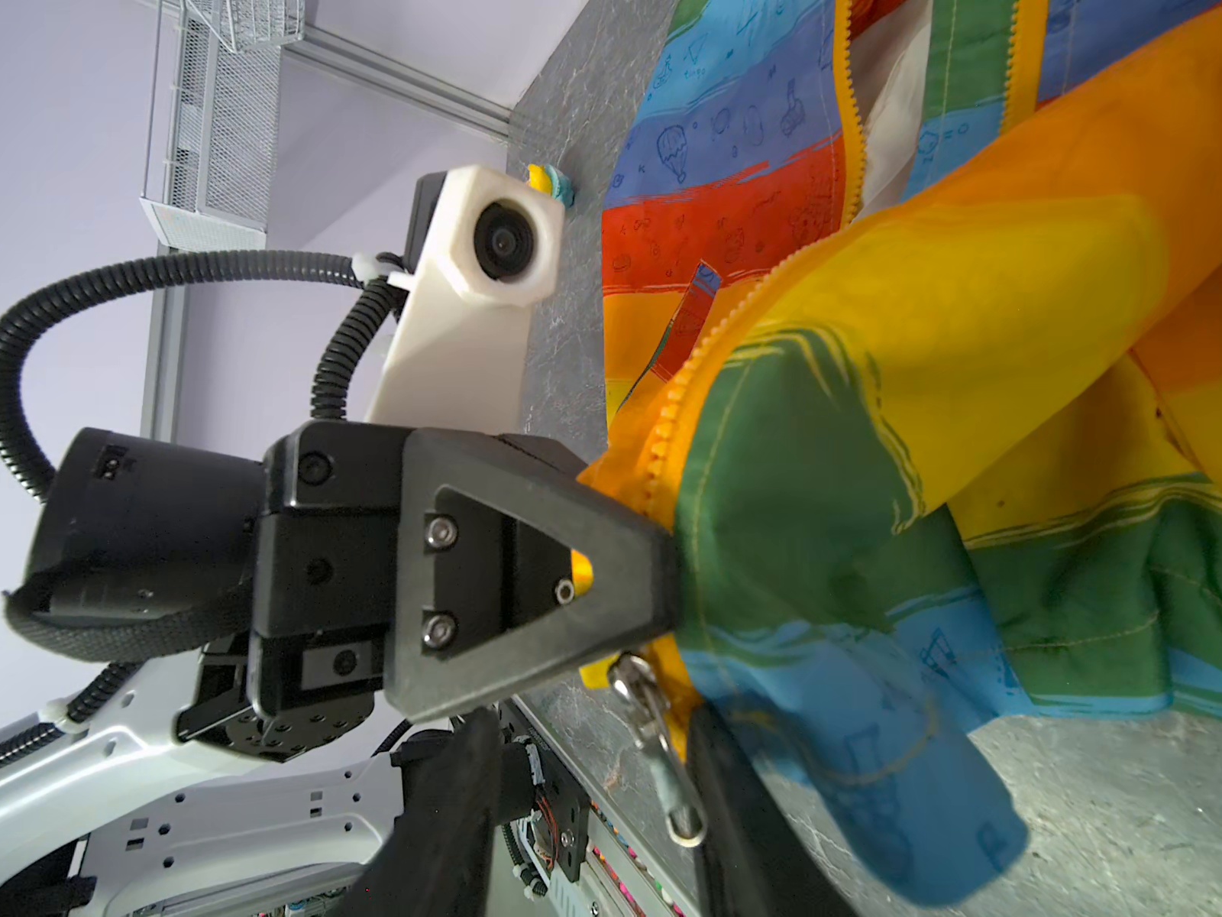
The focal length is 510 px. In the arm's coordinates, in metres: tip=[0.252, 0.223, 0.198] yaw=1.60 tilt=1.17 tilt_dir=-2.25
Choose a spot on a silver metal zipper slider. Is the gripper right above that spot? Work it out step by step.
Silver metal zipper slider: at (632, 676)
Going straight down, the gripper lands at: (1003, 645)
Error right in the picture ≈ 0.015 m (measured parallel to the ground, though from here the point appears left of the landing spot)
Error up in the picture ≈ 0.013 m (measured parallel to the ground, though from here the point appears below the landing spot)
Picture right, in the arm's axes = (cos(yaw), sin(yaw)) = (cos(1.60), sin(1.60)) = (-0.029, 1.000)
Picture up, in the arm's axes = (-sin(yaw), cos(yaw)) = (-1.000, -0.029)
Move = error right * picture right + error up * picture up = 0.015 * (-0.029, 1.000) + 0.013 * (-1.000, -0.029) = (-0.013, 0.015) m
Goal = tip + move = (0.252, 0.223) + (-0.013, 0.015) = (0.239, 0.238) m
Length of the move = sqrt((-0.013)^2 + 0.015^2) = 0.01985 m
Lined up (within 0.02 m)? 0.01985 < 0.02, so yes
